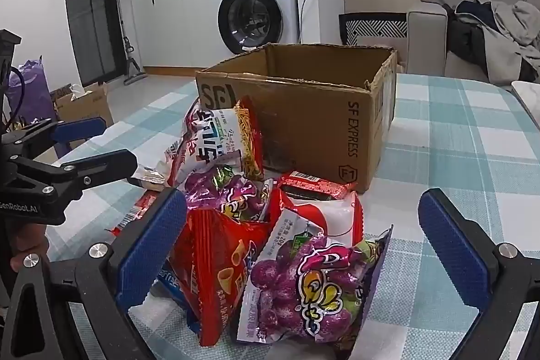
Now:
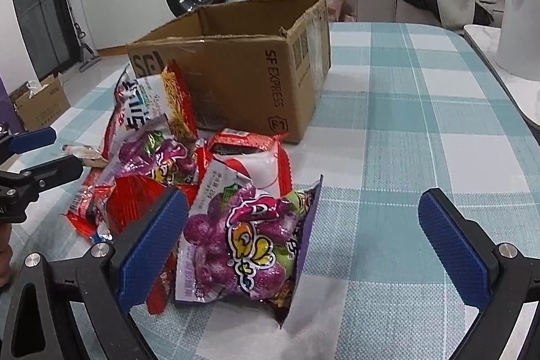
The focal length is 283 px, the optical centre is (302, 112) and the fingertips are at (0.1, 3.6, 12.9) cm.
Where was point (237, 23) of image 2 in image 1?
[308, 66]
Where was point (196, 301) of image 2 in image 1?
[257, 342]
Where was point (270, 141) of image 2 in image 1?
[341, 189]
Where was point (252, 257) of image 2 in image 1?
[320, 302]
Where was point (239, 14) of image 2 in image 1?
[309, 58]
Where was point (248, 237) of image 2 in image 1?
[318, 284]
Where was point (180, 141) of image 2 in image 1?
[249, 178]
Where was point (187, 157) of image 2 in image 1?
[257, 196]
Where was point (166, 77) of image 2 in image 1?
[240, 112]
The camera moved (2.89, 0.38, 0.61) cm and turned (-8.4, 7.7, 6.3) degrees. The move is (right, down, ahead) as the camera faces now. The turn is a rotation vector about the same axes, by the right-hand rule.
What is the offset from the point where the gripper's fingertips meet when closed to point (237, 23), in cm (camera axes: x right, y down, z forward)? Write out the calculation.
Match in image 1: (308, 66)
Lens distortion: too large to triangulate
Depth ≈ 33.7 cm
Right of the camera ≈ -8.2 cm
Down from the camera ≈ -11.3 cm
Offset = (right, down, depth) - fingertips = (-8.2, -11.3, 33.7) - (0.1, 3.6, 12.9) = (-8.3, -14.9, 20.8) cm
Between the fingers? no
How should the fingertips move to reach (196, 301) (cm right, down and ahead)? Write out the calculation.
Match in image 1: (257, 342)
Lens distortion: too large to triangulate
Depth ≈ 11.6 cm
Right of the camera ≈ -5.6 cm
Down from the camera ≈ 9.9 cm
Offset = (right, down, depth) - fingertips = (-5.6, 9.9, 11.6) - (0.1, 3.6, 12.9) = (-5.7, 6.3, -1.3) cm
Between the fingers? no
